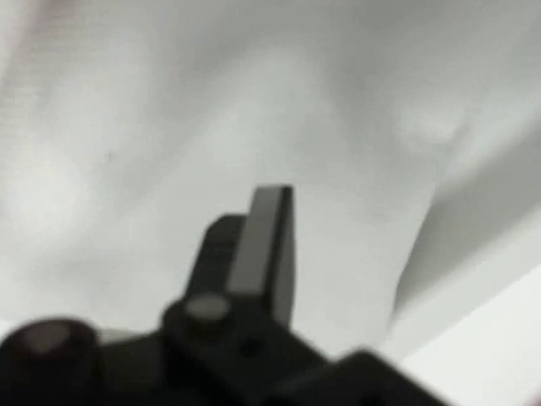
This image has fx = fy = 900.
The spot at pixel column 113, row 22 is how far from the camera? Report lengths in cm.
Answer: Its depth is about 15.8cm.
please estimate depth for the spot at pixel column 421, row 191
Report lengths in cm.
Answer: Somewhere near 19.8cm.
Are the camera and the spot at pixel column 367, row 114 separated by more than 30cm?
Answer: no
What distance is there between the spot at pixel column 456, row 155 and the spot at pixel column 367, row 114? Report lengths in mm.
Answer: My estimate is 36mm.
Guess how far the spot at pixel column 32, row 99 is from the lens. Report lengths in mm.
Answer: It's about 170mm away.
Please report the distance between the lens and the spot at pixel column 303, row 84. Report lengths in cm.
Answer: The depth is 17.3cm.
